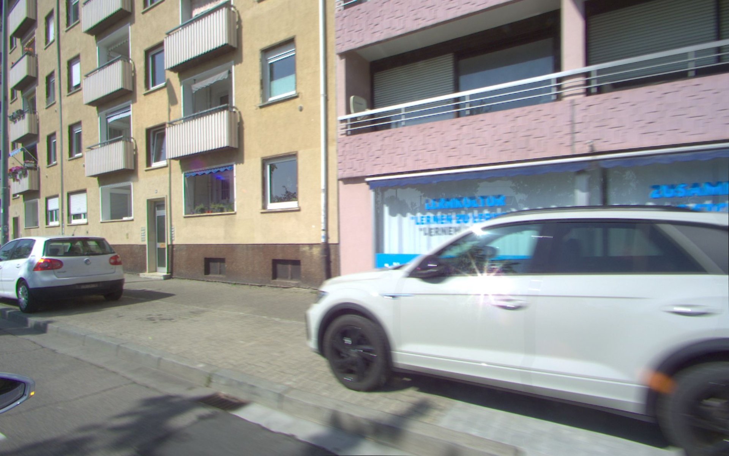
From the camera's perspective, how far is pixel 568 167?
245 inches

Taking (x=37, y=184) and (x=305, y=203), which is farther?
(x=37, y=184)

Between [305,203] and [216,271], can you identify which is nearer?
[305,203]

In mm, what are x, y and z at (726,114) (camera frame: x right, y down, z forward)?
(5208, -1668, 5362)

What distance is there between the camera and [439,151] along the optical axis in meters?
7.46

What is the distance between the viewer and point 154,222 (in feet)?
43.8

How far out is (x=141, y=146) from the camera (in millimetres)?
13480

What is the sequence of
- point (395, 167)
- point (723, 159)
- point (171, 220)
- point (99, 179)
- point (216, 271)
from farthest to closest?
point (99, 179), point (171, 220), point (216, 271), point (395, 167), point (723, 159)

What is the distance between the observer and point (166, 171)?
12646 millimetres

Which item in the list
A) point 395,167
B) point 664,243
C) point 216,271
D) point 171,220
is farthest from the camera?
point 171,220

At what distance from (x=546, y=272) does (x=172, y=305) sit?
24.1 ft

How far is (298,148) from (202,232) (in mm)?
4452

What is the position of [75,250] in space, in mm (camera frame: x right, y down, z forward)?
(-6745, 340, 8683)

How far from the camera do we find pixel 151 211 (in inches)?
523

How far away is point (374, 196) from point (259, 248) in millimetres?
3833

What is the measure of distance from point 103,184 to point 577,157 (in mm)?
16672

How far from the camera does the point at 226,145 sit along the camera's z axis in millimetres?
10334

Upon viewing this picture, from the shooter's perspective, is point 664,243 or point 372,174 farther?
point 372,174

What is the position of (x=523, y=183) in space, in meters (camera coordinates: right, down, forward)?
(2.99, -0.94, 7.04)

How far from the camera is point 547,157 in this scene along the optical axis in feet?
21.1

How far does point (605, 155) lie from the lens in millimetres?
5975

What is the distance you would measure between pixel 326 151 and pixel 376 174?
159 centimetres

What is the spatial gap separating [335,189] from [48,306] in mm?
6516
